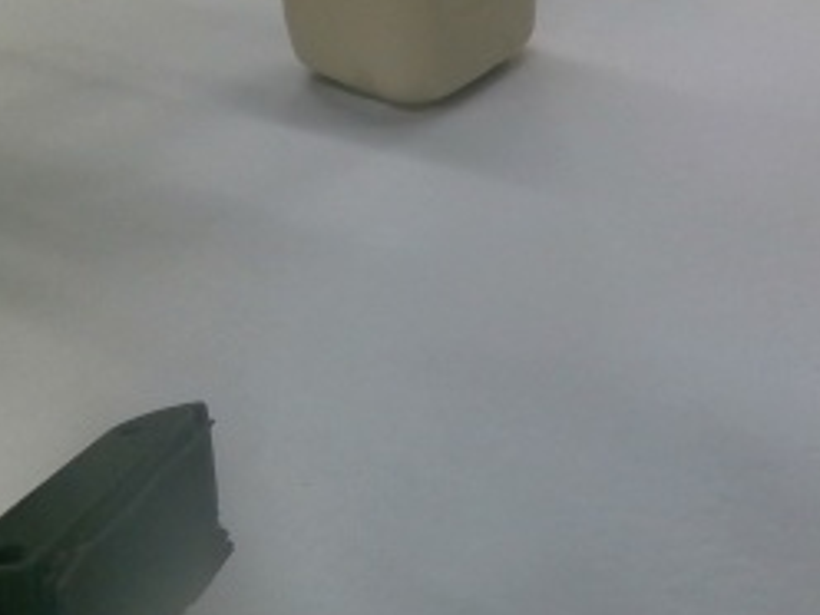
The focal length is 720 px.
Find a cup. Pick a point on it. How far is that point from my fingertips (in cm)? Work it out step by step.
Where the fingertips would meet: at (518, 427), depth ≈ 11.2 cm
Cup: at (411, 41), depth ≈ 24.7 cm
Ahead = object depth - fingertip depth = 24.7 - 11.2 = 13.5 cm
Right of the fingertips ≈ -2.6 cm
Down from the fingertips ≈ -12.5 cm
Straight-line distance = sqrt(ahead^2 + right^2 + down^2) = sqrt(13.5^2 + (-2.6)^2 + (-12.5)^2) = 18.6 cm
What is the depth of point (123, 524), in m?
0.070
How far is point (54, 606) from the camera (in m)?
0.060
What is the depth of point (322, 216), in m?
0.230
